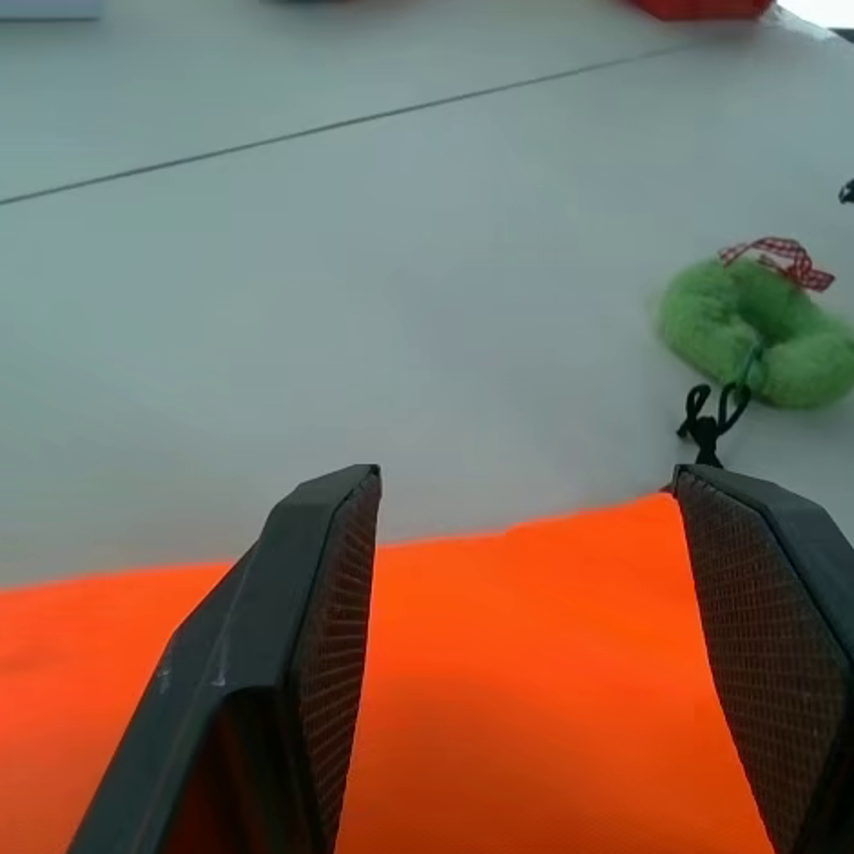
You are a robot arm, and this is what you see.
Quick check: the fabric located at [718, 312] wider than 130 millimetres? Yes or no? no
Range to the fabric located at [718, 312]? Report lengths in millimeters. 257 millimetres
